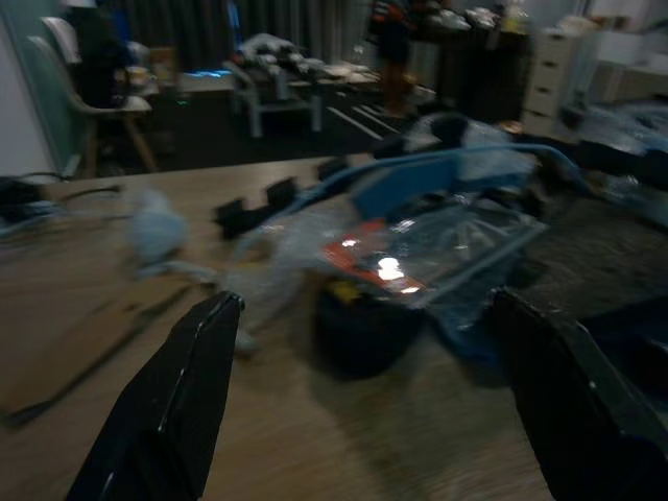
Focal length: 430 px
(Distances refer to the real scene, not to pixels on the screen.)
Question: How far off is the spot at pixel (x=409, y=292) from the spot at pixel (x=198, y=375)? Answer in a sentence.
Answer: The spot at pixel (x=409, y=292) lies at a distance from the spot at pixel (x=198, y=375) of about 19.2 cm.

Question: What distance is the spot at pixel (x=496, y=142) from the camera at? Answer in a sentence.
Answer: Relative to the camera, the spot at pixel (x=496, y=142) sits at a depth of 39.2 cm.

Question: How far does the camera sit from the spot at pixel (x=182, y=470)? Answer in a sentence.
Answer: Along the camera's viewing axis, the spot at pixel (x=182, y=470) is 6.9 cm out.

Question: The spot at pixel (x=302, y=307) is how far from the spot at pixel (x=511, y=372)? Answer in a sentence.
Answer: The Euclidean distance from the spot at pixel (x=511, y=372) to the spot at pixel (x=302, y=307) measures 26.2 cm.

Question: What's the z-distance of the spot at pixel (x=198, y=375) from the camera? Answer in a sentence.
Answer: In camera coordinates, the spot at pixel (x=198, y=375) has a depth of 7.9 cm.

Question: Depth estimate for the spot at pixel (x=511, y=372), please. Answer in a sentence.
Answer: Looking through the camera, the spot at pixel (x=511, y=372) is about 9.5 cm away.

